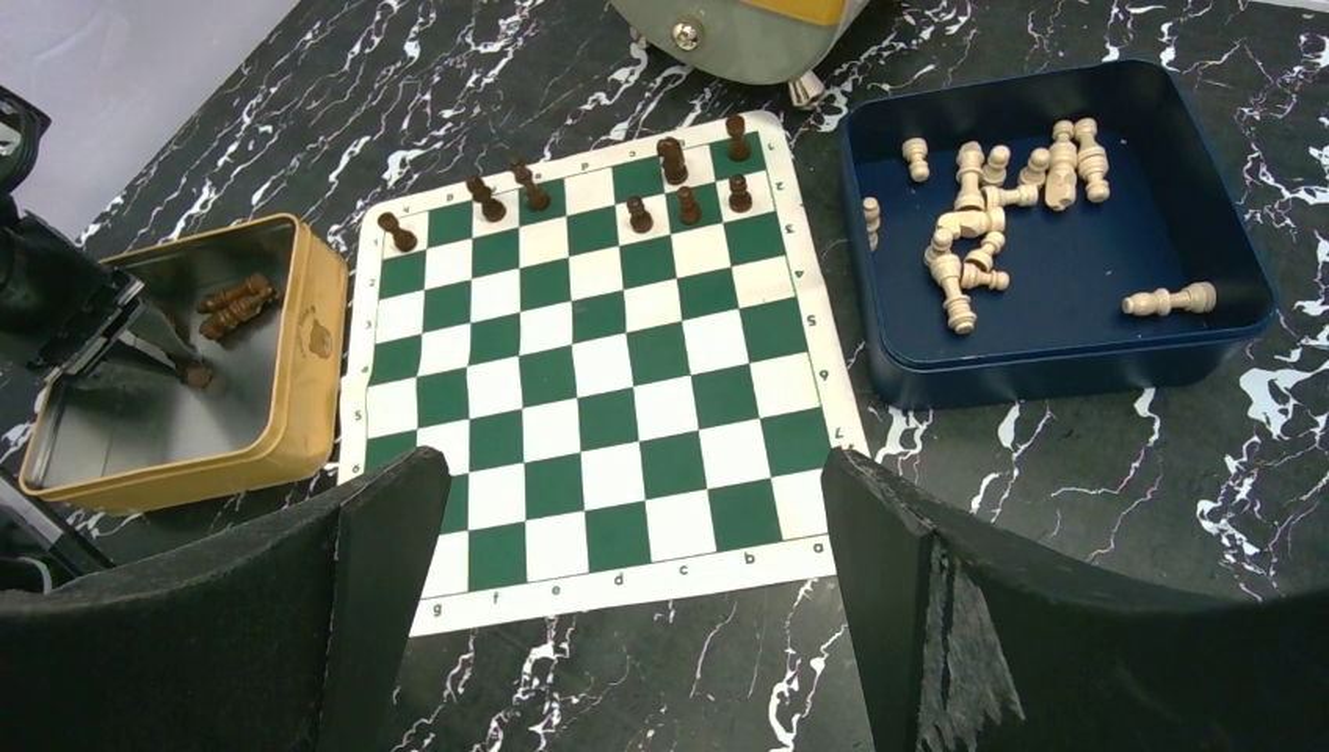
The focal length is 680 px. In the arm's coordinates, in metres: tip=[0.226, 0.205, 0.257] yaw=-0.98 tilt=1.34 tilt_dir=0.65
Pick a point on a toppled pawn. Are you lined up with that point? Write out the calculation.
Toppled pawn: pixel (403, 238)
Spot straight below the gripper: (749, 614)
Error right in the picture ≈ -0.240 m
Error up in the picture ≈ 0.276 m
Picture right, in the arm's axes = (cos(yaw), sin(yaw)) = (cos(-0.98), sin(-0.98)) = (0.557, -0.830)
Picture up, in the arm's axes = (-sin(yaw), cos(yaw)) = (0.830, 0.557)
Move = error right × picture right + error up × picture up = -0.240 × (0.557, -0.830) + 0.276 × (0.830, 0.557) = (0.095, 0.353) m
Goal = tip + move = (0.226, 0.205) + (0.095, 0.353) = (0.321, 0.558) m
Distance to move = √(0.095² + 0.353²) = 0.366 m
Lined up (within 0.02 m)? 0.366 ≥ 0.02, so no
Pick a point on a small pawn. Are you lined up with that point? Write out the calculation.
Small pawn: pixel (916, 148)
Spot straight below the gripper: (749, 614)
Error right in the picture ≈ 0.129 m
Error up in the picture ≈ 0.282 m
Picture right, in the arm's axes = (cos(yaw), sin(yaw)) = (cos(-0.98), sin(-0.98)) = (0.557, -0.830)
Picture up, in the arm's axes = (-sin(yaw), cos(yaw)) = (0.830, 0.557)
Move = error right × picture right + error up × picture up = 0.129 × (0.557, -0.830) + 0.282 × (0.830, 0.557) = (0.306, 0.050) m
Goal = tip + move = (0.226, 0.205) + (0.306, 0.050) = (0.532, 0.255) m
Distance to move = √(0.306² + 0.050²) = 0.310 m
Lined up (within 0.02 m)? 0.310 ≥ 0.02, so no
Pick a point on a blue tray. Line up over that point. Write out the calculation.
Blue tray: pixel (1036, 325)
Spot straight below the gripper: (749, 614)
Error right in the picture ≈ 0.177 m
Error up in the picture ≈ 0.152 m
Picture right, in the arm's axes = (cos(yaw), sin(yaw)) = (cos(-0.98), sin(-0.98)) = (0.557, -0.830)
Picture up, in the arm's axes = (-sin(yaw), cos(yaw)) = (0.830, 0.557)
Move = error right × picture right + error up × picture up = 0.177 × (0.557, -0.830) + 0.152 × (0.830, 0.557) = (0.225, -0.062) m
Goal = tip + move = (0.226, 0.205) + (0.225, -0.062) = (0.451, 0.143) m
Distance to move = √(0.225² + (-0.062)²) = 0.233 m
Already lined up (within 0.02 m)? 0.233 ≥ 0.02, so no
